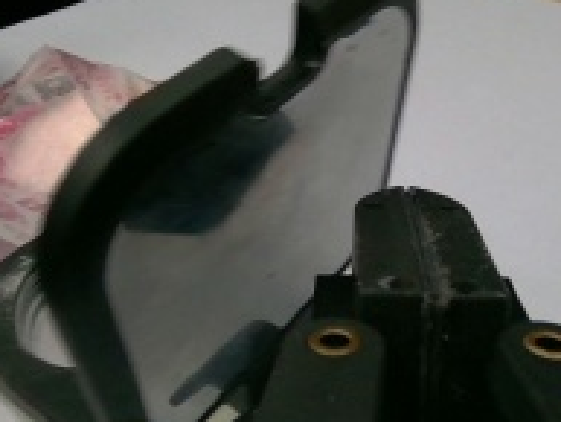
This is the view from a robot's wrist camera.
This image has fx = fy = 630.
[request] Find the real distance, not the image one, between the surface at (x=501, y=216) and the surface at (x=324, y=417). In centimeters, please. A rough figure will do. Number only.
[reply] 24
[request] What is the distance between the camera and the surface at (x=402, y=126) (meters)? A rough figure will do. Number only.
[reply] 0.34
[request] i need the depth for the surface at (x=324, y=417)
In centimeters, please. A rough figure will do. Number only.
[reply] 6
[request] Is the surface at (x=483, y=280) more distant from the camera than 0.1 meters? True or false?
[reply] False
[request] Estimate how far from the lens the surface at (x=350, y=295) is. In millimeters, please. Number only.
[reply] 87
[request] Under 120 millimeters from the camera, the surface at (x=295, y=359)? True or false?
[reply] True
